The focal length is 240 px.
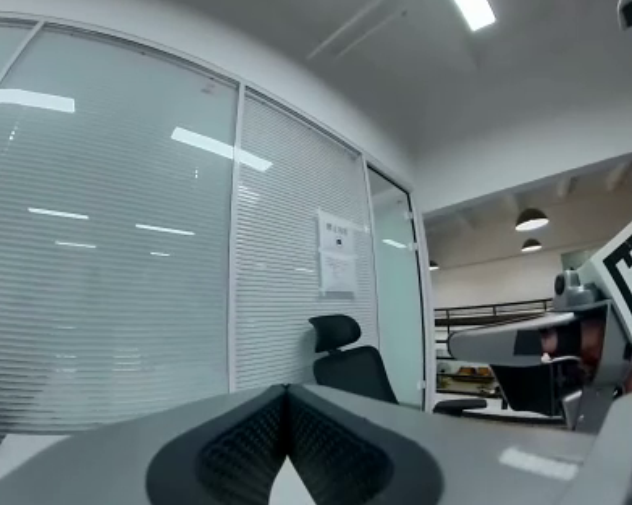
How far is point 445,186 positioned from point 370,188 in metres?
1.195

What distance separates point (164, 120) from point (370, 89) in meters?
2.415

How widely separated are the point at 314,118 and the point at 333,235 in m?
0.822

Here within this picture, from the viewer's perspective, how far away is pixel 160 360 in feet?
2.271

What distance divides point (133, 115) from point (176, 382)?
105.9 cm

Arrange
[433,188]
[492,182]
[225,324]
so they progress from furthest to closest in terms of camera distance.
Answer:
[433,188] → [492,182] → [225,324]

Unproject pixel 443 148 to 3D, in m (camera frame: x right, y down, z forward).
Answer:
(1.538, -1.252, 2.697)

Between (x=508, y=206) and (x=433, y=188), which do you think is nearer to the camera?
(x=433, y=188)

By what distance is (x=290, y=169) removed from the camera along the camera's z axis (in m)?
1.339

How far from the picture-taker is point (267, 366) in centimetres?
98.8

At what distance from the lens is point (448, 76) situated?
93.33 inches

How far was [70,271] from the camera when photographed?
1.787 ft

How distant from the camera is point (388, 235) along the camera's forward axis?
2.104m

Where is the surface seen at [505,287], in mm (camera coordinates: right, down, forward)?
(3979, 671, 4489)

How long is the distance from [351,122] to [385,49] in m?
1.023

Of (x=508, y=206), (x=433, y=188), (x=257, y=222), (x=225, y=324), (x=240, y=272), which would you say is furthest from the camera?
(x=508, y=206)

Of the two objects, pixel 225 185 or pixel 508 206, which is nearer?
pixel 225 185

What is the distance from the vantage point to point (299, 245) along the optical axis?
1.273 m

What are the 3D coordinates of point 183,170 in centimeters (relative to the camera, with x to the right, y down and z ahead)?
(-53.2, -34.2, 88.9)

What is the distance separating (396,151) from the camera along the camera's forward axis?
256.7 centimetres

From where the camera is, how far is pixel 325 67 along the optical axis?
6.406 ft

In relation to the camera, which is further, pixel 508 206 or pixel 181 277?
pixel 508 206

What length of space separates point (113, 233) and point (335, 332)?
1.020 metres
